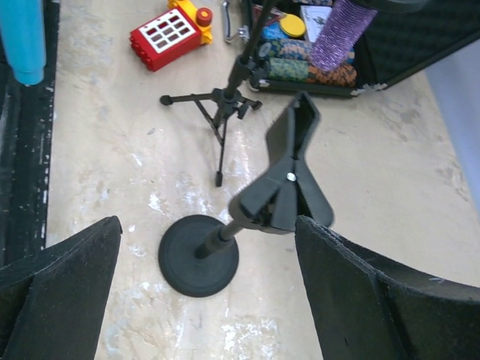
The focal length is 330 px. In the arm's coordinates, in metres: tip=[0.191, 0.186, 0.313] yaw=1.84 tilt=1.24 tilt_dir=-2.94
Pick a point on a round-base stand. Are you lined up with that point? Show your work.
Round-base stand: pixel (197, 277)
Where the gripper would land if lowered vertically: (160, 298)
Gap right in the picture ~ 0.046 m
Gap up in the picture ~ 0.027 m
Picture right, in the arm's axes = (cos(yaw), sin(yaw)) = (cos(1.84), sin(1.84)) = (-0.266, 0.964)
Picture up, in the arm's axes = (-sin(yaw), cos(yaw)) = (-0.964, -0.266)
Move = gap right * picture right + gap up * picture up = 0.046 * (-0.266, 0.964) + 0.027 * (-0.964, -0.266) = (-0.038, 0.037) m
Goal = tip + move = (0.191, 0.186) + (-0.038, 0.037) = (0.153, 0.223) m
Length of the move = sqrt((-0.038)**2 + 0.037**2) = 0.053 m
Lined up (within 0.02 m)? 0.053 >= 0.02, so no
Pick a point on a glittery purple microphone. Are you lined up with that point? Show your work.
Glittery purple microphone: pixel (349, 19)
Where the gripper would land if lowered vertically: (160, 298)
Gap right in the picture ~ 0.142 m
Gap up in the picture ~ 0.226 m
Picture right, in the arm's axes = (cos(yaw), sin(yaw)) = (cos(1.84), sin(1.84)) = (-0.266, 0.964)
Picture up, in the arm's axes = (-sin(yaw), cos(yaw)) = (-0.964, -0.266)
Move = gap right * picture right + gap up * picture up = 0.142 * (-0.266, 0.964) + 0.226 * (-0.964, -0.266) = (-0.256, 0.077) m
Goal = tip + move = (0.191, 0.186) + (-0.256, 0.077) = (-0.065, 0.263) m
Length of the move = sqrt((-0.256)**2 + 0.077**2) = 0.267 m
Lined up (within 0.02 m)? 0.267 >= 0.02, so no
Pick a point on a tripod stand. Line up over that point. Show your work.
Tripod stand: pixel (232, 103)
Where the gripper would land if lowered vertically: (160, 298)
Gap right in the picture ~ 0.072 m
Gap up in the picture ~ 0.236 m
Picture right, in the arm's axes = (cos(yaw), sin(yaw)) = (cos(1.84), sin(1.84)) = (-0.266, 0.964)
Picture up, in the arm's axes = (-sin(yaw), cos(yaw)) = (-0.964, -0.266)
Move = gap right * picture right + gap up * picture up = 0.072 * (-0.266, 0.964) + 0.236 * (-0.964, -0.266) = (-0.247, 0.007) m
Goal = tip + move = (0.191, 0.186) + (-0.247, 0.007) = (-0.056, 0.193) m
Length of the move = sqrt((-0.247)**2 + 0.007**2) = 0.247 m
Lined up before moving (within 0.02 m)? 0.247 >= 0.02, so no
